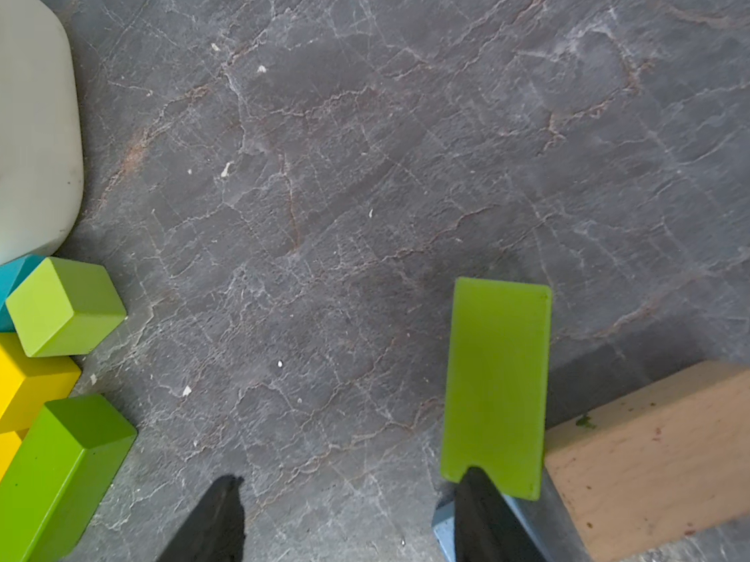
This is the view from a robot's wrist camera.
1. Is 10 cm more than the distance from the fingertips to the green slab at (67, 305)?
No.
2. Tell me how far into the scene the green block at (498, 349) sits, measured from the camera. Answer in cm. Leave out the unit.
13.8
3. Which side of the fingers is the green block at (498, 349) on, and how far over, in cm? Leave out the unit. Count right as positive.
+4.7
